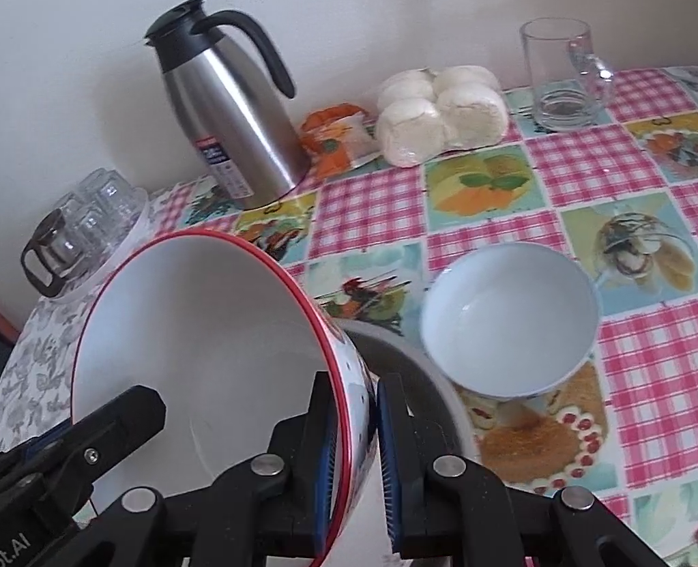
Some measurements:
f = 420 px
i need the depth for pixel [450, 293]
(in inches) 11.0 in
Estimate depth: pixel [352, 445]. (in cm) 9.3 cm
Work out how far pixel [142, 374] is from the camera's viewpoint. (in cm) 14.9 cm
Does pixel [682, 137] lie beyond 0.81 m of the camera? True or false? False
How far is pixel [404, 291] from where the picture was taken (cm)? 35.4 cm
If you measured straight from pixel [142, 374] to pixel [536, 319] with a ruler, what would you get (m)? 0.234 m
